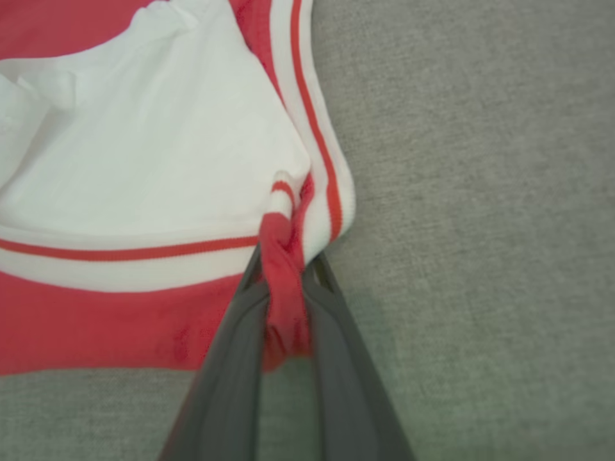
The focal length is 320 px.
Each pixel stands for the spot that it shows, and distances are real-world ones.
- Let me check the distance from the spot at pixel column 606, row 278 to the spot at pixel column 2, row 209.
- 8.0 in
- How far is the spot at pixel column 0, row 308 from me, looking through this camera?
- 4.0 in
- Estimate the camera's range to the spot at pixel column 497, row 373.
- 3.5 in
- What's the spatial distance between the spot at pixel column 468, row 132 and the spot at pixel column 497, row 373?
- 2.9 in
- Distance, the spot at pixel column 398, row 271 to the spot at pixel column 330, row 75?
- 3.1 in
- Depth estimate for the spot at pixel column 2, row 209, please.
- 4.3 in
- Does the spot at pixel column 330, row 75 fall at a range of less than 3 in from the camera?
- no
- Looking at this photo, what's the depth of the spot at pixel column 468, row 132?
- 4.2 in
